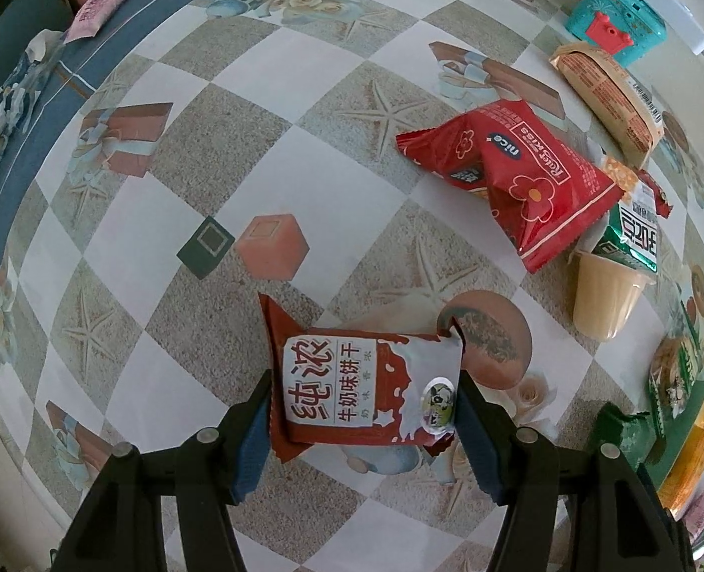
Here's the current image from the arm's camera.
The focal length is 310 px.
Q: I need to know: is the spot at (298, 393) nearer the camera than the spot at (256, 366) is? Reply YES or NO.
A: YES
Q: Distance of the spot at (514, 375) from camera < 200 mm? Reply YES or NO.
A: YES
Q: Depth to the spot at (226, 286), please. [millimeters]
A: ~125 mm
